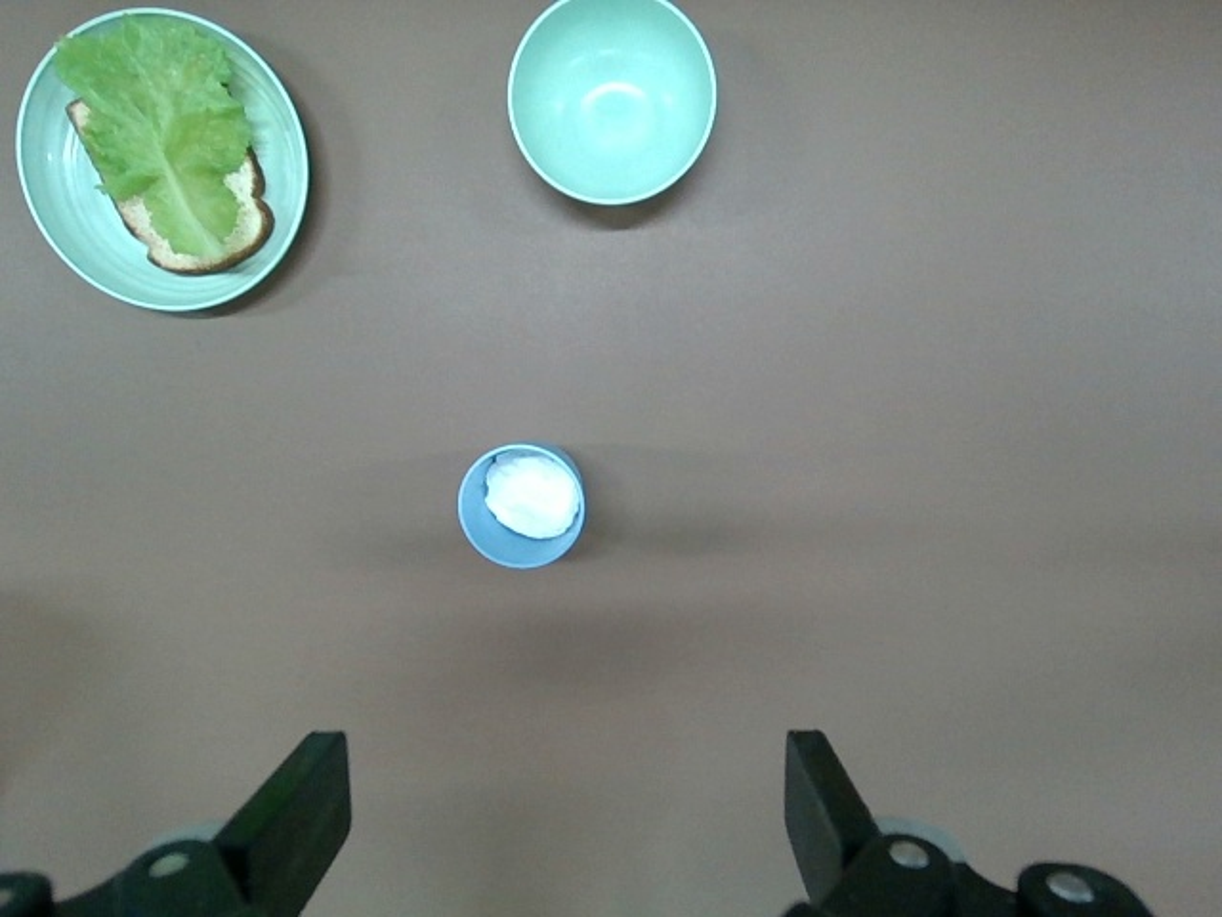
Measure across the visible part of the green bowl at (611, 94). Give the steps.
Real size ≈ 13.9 cm
Edges: (506, 103), (716, 103)
Size in the image = 716 − 506 = 210 px
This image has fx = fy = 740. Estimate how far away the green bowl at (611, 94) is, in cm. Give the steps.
Depth = focal length × real size / size in the image = 740 × 13.9 / 210 = 49.0 cm
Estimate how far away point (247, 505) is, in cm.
57.0
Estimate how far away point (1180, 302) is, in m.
0.545
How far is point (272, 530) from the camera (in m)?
0.572
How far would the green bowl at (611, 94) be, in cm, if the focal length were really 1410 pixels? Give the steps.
Depth = focal length × real size / size in the image = 1410 × 13.9 / 210 = 93.3 cm
